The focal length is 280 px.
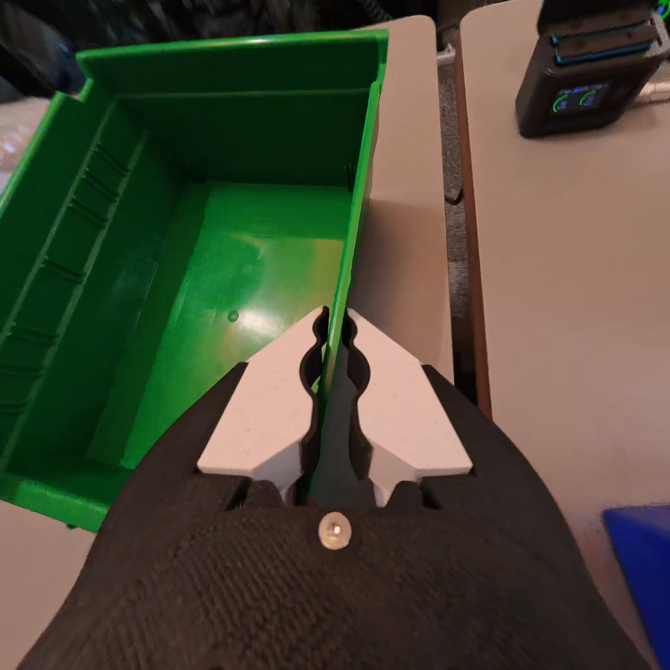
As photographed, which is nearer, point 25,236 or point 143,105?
point 25,236

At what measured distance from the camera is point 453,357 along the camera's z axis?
0.21 meters

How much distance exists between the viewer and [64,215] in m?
0.19

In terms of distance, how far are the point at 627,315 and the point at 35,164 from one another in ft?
1.31

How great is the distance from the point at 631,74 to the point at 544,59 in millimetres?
58

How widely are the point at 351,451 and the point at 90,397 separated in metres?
0.24

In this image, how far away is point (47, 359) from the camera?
19.0 centimetres

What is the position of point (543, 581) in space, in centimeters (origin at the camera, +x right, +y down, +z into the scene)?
(3.3, 3.9, 4.4)

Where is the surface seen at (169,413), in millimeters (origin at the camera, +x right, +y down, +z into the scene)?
(-129, 61, 220)

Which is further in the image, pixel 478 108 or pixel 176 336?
pixel 478 108

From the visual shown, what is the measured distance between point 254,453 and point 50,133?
0.849 feet

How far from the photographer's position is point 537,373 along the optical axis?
0.628 ft

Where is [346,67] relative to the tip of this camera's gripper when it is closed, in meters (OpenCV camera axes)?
(0.007, -0.153, 0.023)

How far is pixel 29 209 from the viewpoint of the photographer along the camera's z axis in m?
0.18

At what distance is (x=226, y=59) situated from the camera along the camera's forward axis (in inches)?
7.20

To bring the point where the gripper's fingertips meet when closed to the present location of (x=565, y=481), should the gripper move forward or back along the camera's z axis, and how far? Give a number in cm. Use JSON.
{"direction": "forward", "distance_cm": 1.9}

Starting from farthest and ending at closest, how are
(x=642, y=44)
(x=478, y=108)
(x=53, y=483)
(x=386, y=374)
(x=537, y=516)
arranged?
1. (x=478, y=108)
2. (x=642, y=44)
3. (x=53, y=483)
4. (x=386, y=374)
5. (x=537, y=516)

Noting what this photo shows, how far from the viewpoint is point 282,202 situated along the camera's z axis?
26.0 cm

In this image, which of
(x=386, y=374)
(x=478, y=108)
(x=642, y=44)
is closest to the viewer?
(x=386, y=374)

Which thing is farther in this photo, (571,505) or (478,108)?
(478,108)

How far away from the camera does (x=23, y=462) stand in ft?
0.59

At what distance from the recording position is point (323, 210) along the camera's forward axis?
0.823 feet

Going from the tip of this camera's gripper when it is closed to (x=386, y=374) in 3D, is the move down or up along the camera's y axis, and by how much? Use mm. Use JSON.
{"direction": "down", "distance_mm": 27}

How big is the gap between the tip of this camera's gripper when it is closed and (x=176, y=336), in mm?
159

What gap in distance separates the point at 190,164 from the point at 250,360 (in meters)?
0.26

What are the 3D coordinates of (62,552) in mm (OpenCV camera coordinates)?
(-209, 167, 216)

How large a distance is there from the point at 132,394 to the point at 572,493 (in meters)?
0.32
